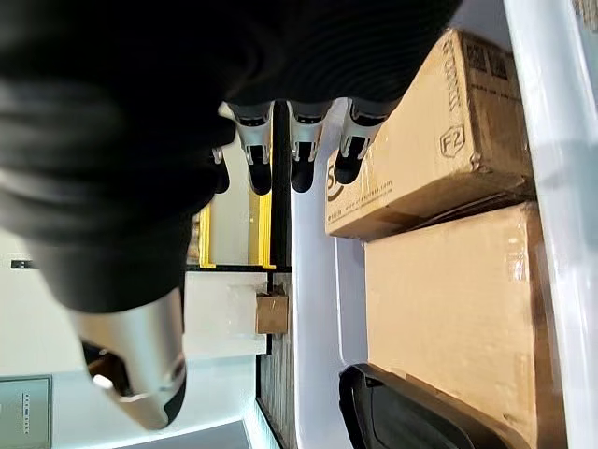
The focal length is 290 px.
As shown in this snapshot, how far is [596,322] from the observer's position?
5.26 inches

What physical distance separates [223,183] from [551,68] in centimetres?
17.8

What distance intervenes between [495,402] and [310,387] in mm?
272

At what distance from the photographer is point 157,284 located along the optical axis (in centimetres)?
6.4

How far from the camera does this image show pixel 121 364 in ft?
0.227

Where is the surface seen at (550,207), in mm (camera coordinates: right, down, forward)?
(134, -16, 149)

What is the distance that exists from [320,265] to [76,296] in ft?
1.484

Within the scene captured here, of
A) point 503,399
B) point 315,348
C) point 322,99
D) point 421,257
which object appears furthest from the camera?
point 315,348

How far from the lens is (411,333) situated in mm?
340

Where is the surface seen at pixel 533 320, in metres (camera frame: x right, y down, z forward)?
(0.184, 0.060, 0.218)

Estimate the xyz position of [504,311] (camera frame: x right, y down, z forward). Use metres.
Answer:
(0.176, 0.058, 0.238)

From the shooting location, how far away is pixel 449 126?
0.251 meters

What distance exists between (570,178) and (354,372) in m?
0.343

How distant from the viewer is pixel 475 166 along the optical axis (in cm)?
23.5

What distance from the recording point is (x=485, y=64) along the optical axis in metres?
0.257

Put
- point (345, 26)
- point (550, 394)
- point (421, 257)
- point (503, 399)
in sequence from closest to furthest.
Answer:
1. point (345, 26)
2. point (550, 394)
3. point (503, 399)
4. point (421, 257)

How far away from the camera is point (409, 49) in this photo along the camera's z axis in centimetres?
6.9

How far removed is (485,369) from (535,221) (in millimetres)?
129

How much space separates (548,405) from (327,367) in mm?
299

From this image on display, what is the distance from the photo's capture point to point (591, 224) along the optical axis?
13.7 centimetres

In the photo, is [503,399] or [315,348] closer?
[503,399]

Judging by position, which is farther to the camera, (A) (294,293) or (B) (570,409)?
(A) (294,293)

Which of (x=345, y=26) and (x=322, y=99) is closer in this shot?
(x=345, y=26)
